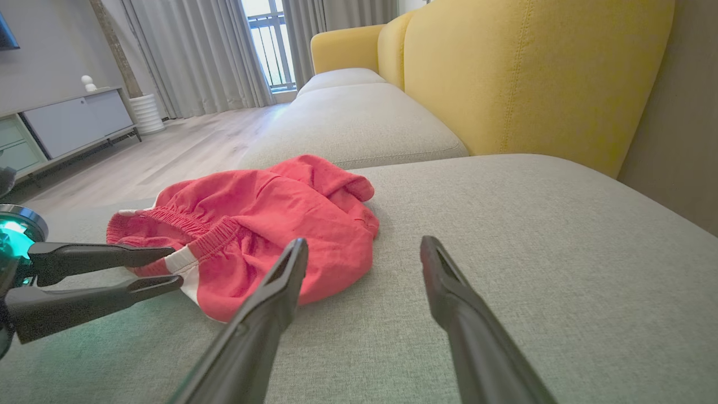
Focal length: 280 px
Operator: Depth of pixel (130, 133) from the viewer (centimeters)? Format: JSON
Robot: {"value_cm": 282.9}
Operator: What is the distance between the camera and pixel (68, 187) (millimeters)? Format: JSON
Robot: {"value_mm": 1766}
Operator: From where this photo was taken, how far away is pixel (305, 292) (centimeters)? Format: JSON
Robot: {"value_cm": 18.2}
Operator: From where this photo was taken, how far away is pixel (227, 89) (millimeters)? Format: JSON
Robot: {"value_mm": 3540}
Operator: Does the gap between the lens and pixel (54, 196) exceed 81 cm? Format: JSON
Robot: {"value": true}
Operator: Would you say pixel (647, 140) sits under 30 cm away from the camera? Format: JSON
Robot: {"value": false}
